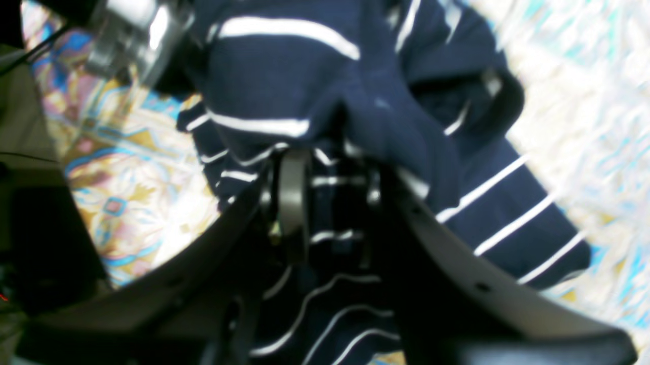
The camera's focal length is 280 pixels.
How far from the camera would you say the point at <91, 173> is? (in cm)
19.6
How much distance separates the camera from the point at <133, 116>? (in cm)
19.5
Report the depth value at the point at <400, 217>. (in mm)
80
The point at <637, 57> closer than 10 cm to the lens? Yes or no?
no
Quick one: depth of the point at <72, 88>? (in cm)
19.2
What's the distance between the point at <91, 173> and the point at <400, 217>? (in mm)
222
